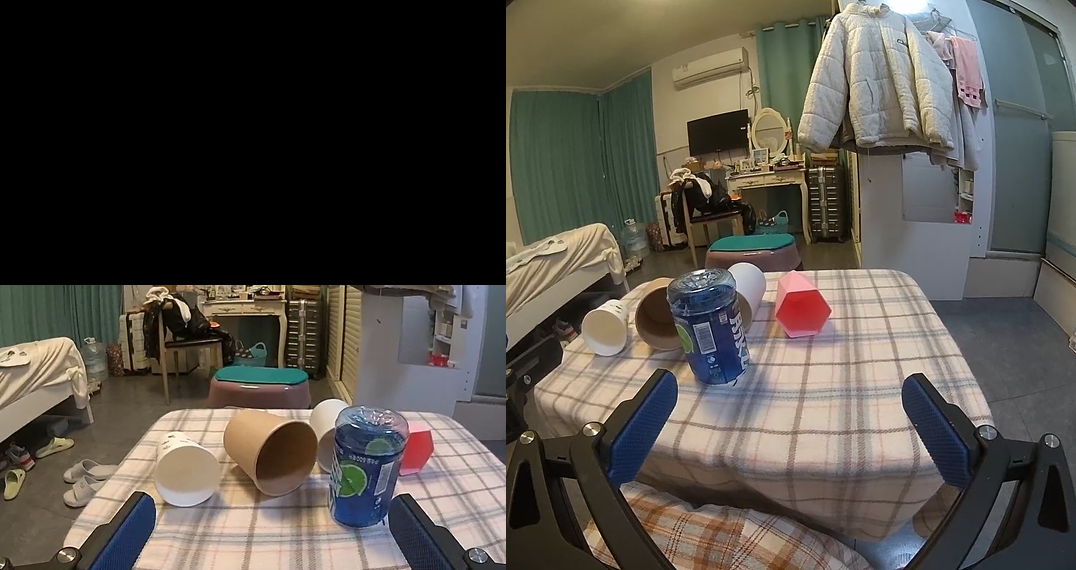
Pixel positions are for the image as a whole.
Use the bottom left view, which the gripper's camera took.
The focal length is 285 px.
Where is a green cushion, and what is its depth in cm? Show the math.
Pixel: (261, 374)
Opposite edges: (215, 373), (307, 377)
Apparent span = √((307 - 215)² + (377 - 373)²) = 92 px
Physical span ≈ 31.1 cm
Depth = focal length × physical span / apparent span = 285 × 31.1 / 92 = 96.3 cm
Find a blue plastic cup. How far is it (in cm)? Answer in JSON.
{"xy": [367, 467], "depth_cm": 23.6}
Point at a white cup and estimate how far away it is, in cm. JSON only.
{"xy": [188, 467], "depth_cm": 28.7}
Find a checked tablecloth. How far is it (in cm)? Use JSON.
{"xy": [264, 542], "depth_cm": 25.0}
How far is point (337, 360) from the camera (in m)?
2.106
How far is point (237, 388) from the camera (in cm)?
86.7
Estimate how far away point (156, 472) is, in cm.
26.9
